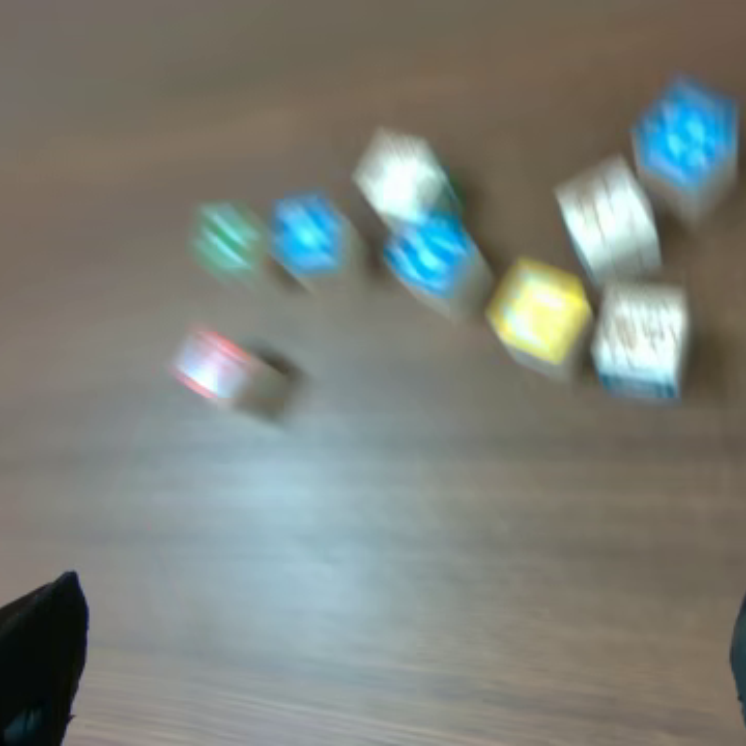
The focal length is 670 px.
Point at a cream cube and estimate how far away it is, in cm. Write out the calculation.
Pixel: (639, 345)
Edge pixels: (596, 337), (686, 344)
Apparent size = sqrt((686 - 596)**2 + (344 - 337)**2) = 90 px
Real size ~ 3.4 cm
Depth = focal length * real size / apparent size = 670 * 3.4 / 90 = 25.3 cm
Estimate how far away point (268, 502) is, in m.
0.336
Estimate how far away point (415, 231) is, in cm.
31.4
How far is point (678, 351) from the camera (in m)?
0.256
